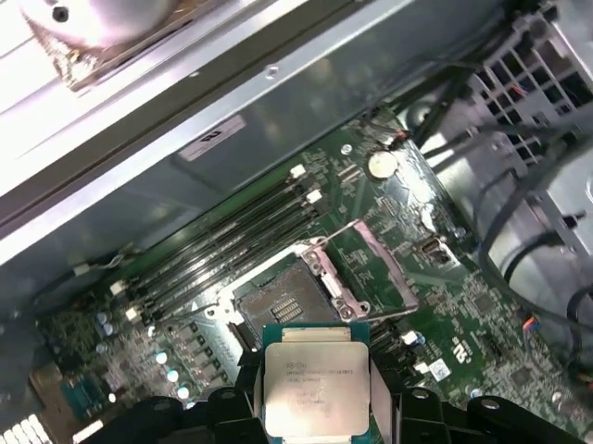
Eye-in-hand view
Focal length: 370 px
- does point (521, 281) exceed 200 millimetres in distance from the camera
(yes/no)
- yes
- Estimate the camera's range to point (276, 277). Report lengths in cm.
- 26.3 centimetres
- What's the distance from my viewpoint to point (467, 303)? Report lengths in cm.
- 26.2 centimetres
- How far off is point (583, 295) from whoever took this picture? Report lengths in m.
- 0.248 metres
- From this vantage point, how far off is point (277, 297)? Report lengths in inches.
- 10.3 inches
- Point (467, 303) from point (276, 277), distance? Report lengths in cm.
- 13.9 centimetres
